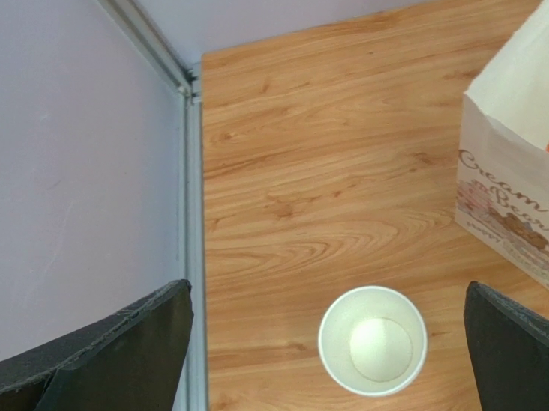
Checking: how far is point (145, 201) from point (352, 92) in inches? 12.0 inches
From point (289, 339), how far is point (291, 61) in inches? 15.3 inches
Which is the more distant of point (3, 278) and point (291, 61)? point (291, 61)
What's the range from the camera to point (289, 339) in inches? 21.8 inches
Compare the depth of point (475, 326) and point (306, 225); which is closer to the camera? point (475, 326)
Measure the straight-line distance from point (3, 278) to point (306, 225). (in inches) 12.7 inches
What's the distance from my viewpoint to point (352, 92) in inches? 25.8 inches
